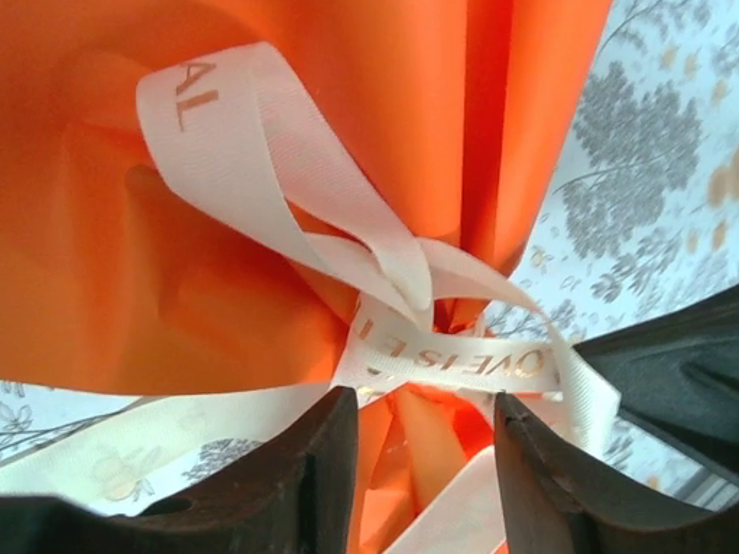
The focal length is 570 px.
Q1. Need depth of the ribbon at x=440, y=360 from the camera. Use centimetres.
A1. 16.1

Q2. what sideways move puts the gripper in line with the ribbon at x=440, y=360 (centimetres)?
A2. right by 0.4

